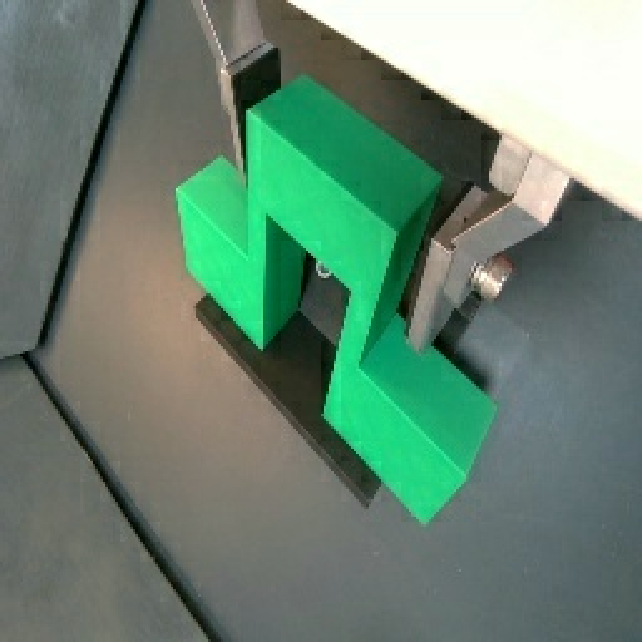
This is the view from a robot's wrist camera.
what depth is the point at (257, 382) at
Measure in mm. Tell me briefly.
203 mm.
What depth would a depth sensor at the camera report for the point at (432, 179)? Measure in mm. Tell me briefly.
127 mm, roughly.
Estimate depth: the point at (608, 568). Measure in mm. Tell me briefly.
173 mm.
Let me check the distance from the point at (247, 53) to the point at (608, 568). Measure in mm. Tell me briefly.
Around 224 mm.
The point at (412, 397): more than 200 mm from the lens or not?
Nope
